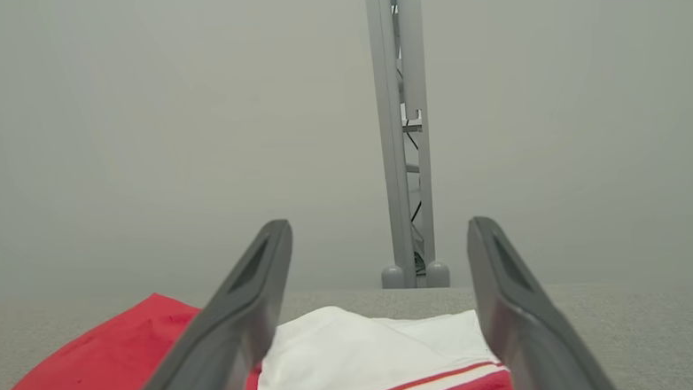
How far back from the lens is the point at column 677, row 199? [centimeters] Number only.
61.0
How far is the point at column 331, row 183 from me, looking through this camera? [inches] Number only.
27.1
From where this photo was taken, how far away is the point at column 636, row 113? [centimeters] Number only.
57.7
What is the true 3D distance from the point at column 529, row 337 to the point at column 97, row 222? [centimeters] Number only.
82.9
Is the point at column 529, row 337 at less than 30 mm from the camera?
No.
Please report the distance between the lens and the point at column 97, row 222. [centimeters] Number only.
77.1
